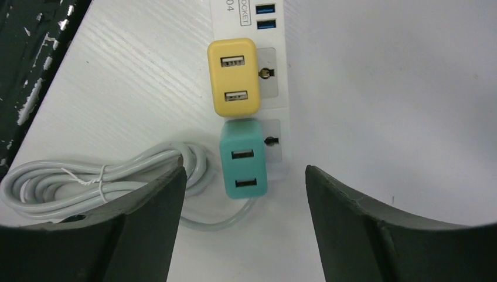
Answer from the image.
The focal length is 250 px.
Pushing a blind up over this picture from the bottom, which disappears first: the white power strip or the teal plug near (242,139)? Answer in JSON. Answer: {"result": "the teal plug"}
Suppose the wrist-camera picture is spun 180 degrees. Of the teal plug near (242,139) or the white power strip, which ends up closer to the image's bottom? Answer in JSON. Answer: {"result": "the white power strip"}
